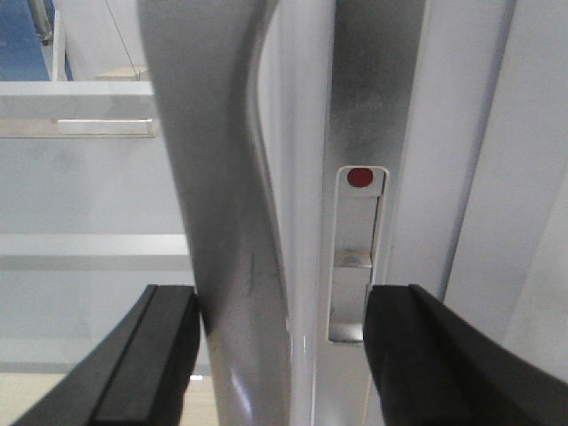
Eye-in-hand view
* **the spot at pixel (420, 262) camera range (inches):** 8.9
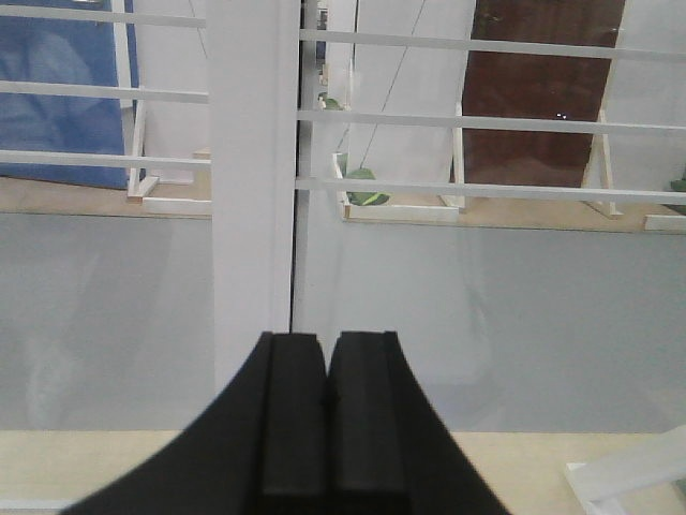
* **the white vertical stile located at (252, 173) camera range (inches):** 18.5
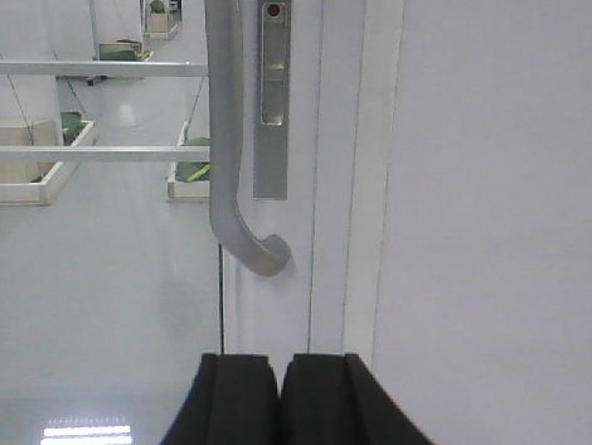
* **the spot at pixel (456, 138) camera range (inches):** 20.3
